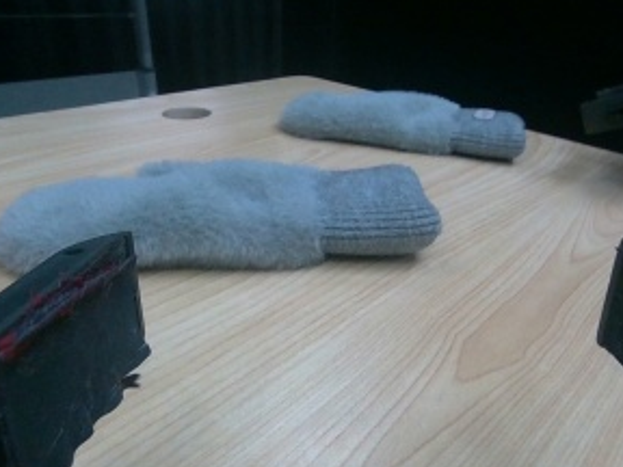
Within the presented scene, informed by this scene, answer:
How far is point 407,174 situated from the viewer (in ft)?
0.868

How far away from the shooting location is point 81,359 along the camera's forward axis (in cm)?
7.4

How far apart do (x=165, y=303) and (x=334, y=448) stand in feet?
0.341

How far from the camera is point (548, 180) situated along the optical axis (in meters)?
0.371

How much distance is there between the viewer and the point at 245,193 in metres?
0.260

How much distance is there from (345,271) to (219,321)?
7.2 cm

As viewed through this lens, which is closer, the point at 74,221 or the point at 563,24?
the point at 74,221

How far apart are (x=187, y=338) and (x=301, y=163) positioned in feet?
0.704

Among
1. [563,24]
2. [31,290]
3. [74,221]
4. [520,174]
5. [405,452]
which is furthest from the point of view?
[563,24]

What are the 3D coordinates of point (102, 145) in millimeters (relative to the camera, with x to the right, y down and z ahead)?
(-175, -73, 399)

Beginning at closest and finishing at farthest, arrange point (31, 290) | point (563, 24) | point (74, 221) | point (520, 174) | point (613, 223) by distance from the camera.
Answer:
point (31, 290)
point (74, 221)
point (613, 223)
point (520, 174)
point (563, 24)

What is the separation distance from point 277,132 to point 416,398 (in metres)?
0.324

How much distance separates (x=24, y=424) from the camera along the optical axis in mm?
62

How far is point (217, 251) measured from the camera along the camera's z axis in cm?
23.8

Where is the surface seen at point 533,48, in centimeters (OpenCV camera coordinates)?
(30.8, -25.6, 63.9)

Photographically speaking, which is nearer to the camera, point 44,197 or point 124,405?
point 124,405

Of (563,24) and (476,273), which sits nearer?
(476,273)

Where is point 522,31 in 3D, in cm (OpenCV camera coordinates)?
(29.7, -28.5, 64.9)

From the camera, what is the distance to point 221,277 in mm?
236

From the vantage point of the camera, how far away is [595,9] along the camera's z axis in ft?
1.859

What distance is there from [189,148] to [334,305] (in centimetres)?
23.9

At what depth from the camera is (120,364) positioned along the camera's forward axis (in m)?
0.086

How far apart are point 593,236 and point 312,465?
239 mm
